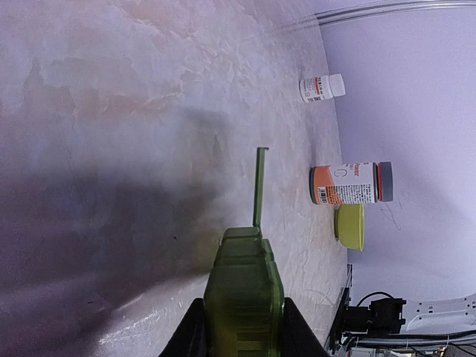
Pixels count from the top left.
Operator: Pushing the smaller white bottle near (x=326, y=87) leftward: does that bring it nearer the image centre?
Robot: yes
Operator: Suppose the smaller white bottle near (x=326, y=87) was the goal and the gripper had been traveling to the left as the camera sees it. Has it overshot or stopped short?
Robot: overshot
